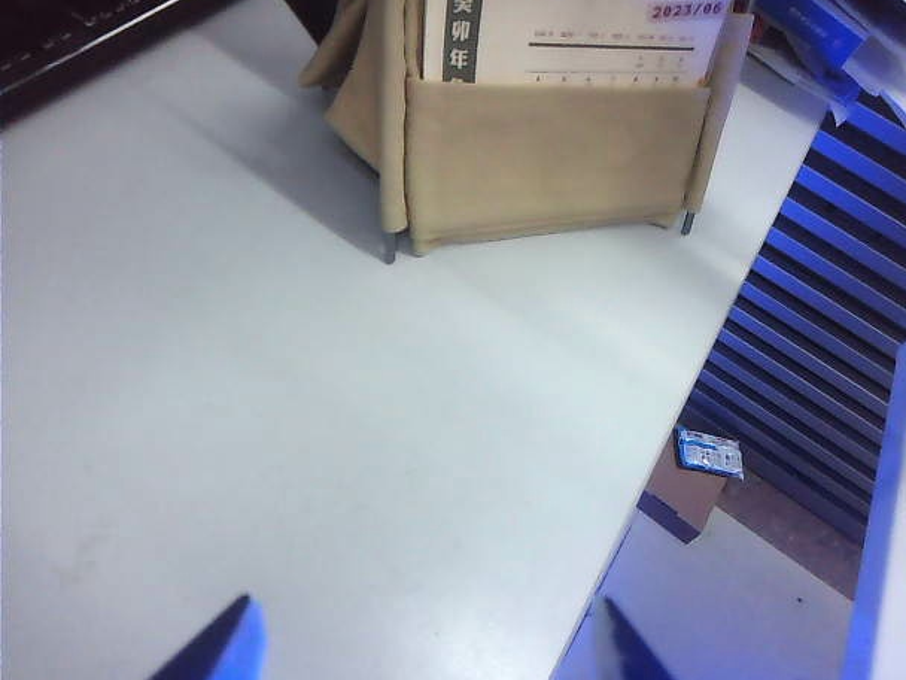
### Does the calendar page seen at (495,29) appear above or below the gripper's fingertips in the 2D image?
above

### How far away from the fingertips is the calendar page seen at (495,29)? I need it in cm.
26.2 centimetres

